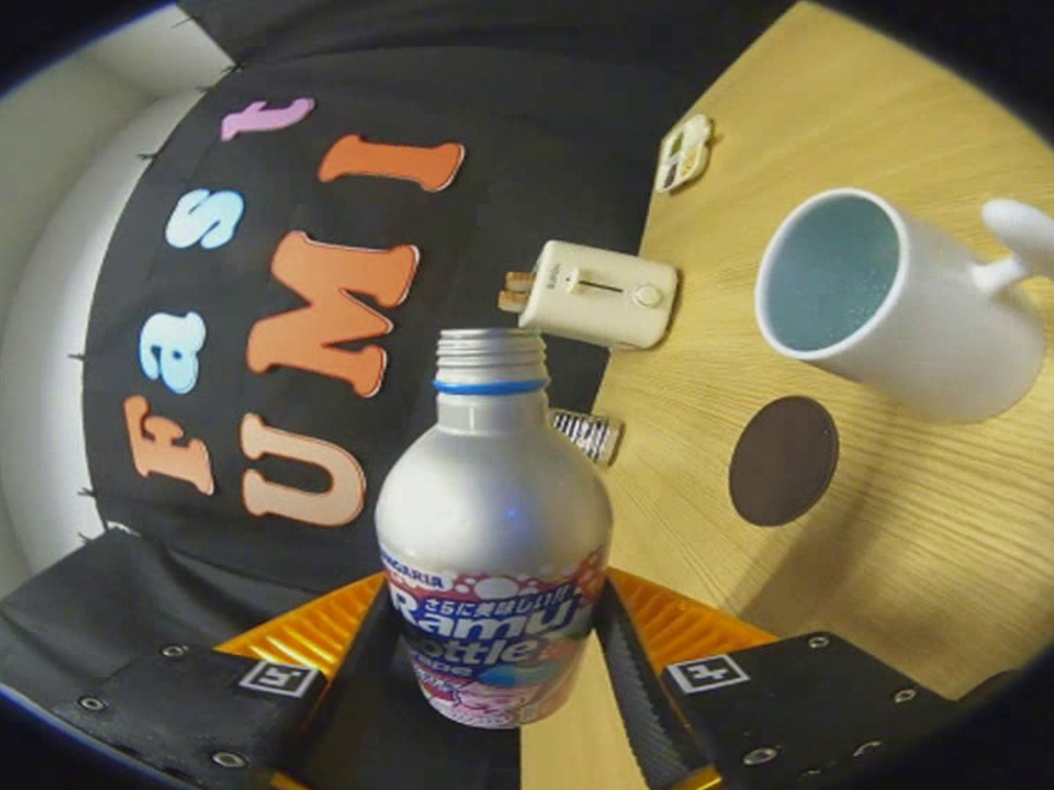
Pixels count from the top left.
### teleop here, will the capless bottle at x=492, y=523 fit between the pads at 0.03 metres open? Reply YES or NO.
NO.

